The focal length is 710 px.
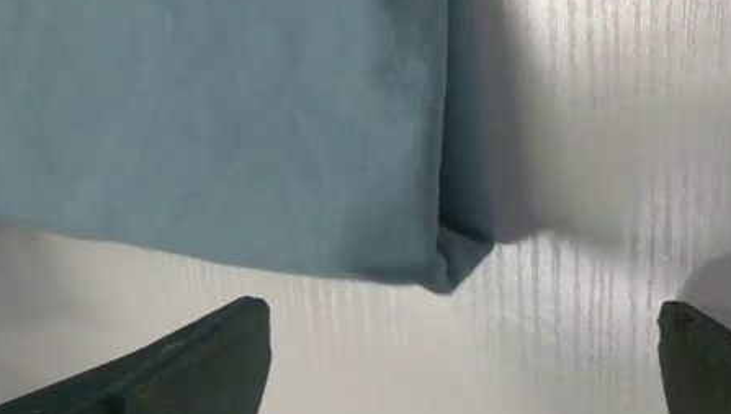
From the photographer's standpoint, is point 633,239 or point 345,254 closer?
point 633,239

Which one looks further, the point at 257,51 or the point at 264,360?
the point at 257,51

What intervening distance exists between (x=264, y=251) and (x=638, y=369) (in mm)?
113

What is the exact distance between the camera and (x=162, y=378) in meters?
0.106

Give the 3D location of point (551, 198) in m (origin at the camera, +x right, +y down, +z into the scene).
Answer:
(0.042, -0.002, 0.156)

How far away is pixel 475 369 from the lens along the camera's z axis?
185 millimetres

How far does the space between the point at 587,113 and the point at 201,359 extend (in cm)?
8.9

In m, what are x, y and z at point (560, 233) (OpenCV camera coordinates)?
(0.044, 0.006, 0.158)

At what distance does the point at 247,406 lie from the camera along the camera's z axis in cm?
14.0

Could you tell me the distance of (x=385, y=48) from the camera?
0.562 ft

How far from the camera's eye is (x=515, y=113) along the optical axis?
15.6cm

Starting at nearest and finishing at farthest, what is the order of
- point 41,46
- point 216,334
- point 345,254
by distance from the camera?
1. point 216,334
2. point 345,254
3. point 41,46

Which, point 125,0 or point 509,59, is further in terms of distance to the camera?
point 125,0

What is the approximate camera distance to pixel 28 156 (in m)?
0.288

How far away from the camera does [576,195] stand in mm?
152

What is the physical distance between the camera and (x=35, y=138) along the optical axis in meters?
0.281

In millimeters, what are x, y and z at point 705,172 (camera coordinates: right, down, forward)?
(67, -7, 132)

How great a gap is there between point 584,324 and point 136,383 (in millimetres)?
101

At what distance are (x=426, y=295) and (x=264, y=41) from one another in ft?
0.266

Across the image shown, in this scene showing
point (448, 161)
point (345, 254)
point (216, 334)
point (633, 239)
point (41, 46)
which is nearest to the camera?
point (216, 334)

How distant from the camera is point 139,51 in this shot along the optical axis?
23.3 centimetres

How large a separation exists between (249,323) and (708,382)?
0.083m

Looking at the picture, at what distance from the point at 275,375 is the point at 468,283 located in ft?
0.297
